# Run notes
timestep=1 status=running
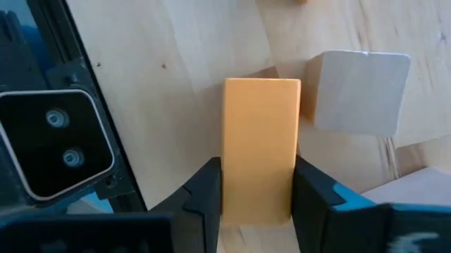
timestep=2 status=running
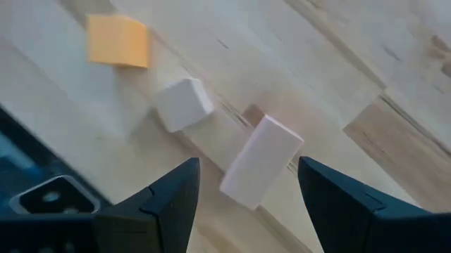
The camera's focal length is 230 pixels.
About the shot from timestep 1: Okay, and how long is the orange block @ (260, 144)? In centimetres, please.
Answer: Estimated 5.8 cm.
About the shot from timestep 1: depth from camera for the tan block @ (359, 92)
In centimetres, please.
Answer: Roughly 8.1 cm.
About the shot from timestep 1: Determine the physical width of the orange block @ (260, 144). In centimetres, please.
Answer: 2.8 cm or so.
